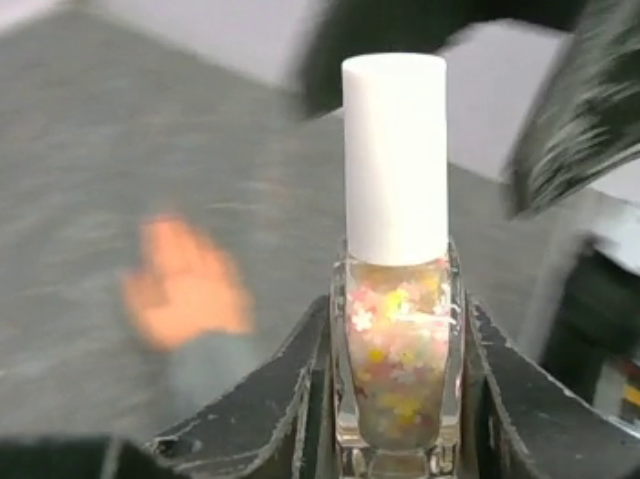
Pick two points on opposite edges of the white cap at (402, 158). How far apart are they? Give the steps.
Physical size: about 1.5 cm
Edges: (344, 160), (446, 158)
Apparent size = sqrt((446 - 344)^2 + (160 - 158)^2) = 102 px
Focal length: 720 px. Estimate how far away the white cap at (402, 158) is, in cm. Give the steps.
Depth = focal length * physical size / apparent size = 720 * 1.5 / 102 = 10.6 cm
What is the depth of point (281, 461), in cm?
8.2
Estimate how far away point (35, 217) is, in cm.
63.2
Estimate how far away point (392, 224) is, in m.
0.106
